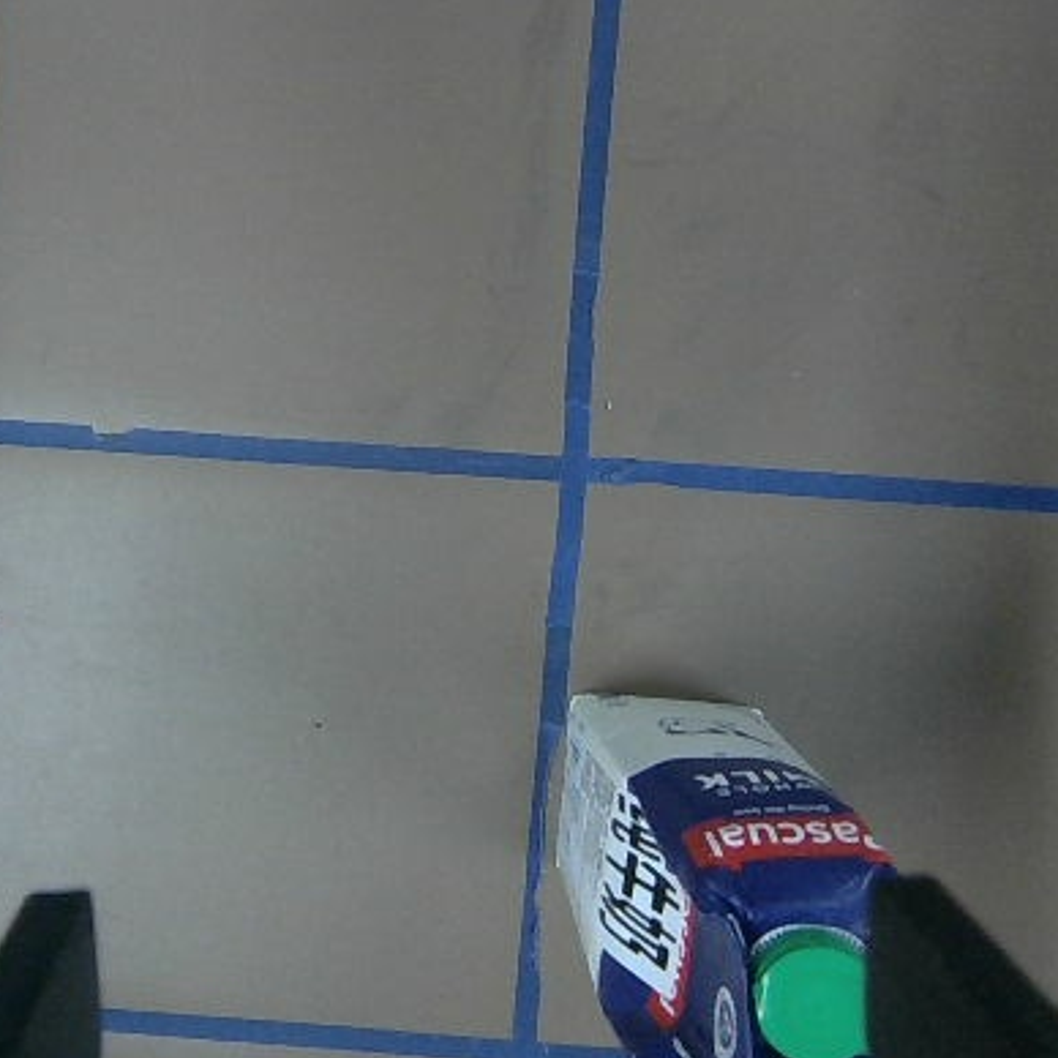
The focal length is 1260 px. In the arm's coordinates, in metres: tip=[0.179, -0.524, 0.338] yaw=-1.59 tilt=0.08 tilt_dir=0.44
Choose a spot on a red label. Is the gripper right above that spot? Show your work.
Red label: at (734, 841)
Going straight down, the gripper lands at: (444, 581)
Error right in the picture: about 0.075 m
Error up in the picture: about -0.051 m
Picture right, in the arm's axes = (cos(yaw), sin(yaw)) = (cos(-1.59), sin(-1.59)) = (-0.019, -1.000)
Picture up, in the arm's axes = (-sin(yaw), cos(yaw)) = (1.000, -0.019)
Move = error right * picture right + error up * picture up = 0.075 * (-0.019, -1.000) + (-0.051) * (1.000, -0.019) = (-0.052, -0.074) m
Target = tip + move = (0.179, -0.524) + (-0.052, -0.074) = (0.127, -0.598) m
Distance to move = sqrt((-0.052)^2 + (-0.074)^2) = 0.090 m
Lined up (within 0.02 m)? 0.090 >= 0.02, so no
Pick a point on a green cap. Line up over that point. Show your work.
Green cap: at (805, 963)
Going straight down, the gripper lands at: (444, 581)
Error right in the picture: about 0.085 m
Error up in the picture: about -0.072 m
Picture right, in the arm's axes = (cos(yaw), sin(yaw)) = (cos(-1.59), sin(-1.59)) = (-0.019, -1.000)
Picture up, in the arm's axes = (-sin(yaw), cos(yaw)) = (1.000, -0.019)
Move = error right * picture right + error up * picture up = 0.085 * (-0.019, -1.000) + (-0.072) * (1.000, -0.019) = (-0.074, -0.084) m
Target = tip + move = (0.179, -0.524) + (-0.074, -0.084) = (0.105, -0.608) m
Distance to move = sqrt((-0.074)^2 + (-0.084)^2) = 0.112 m
Already lined up (within 0.02 m)? 0.112 >= 0.02, so no
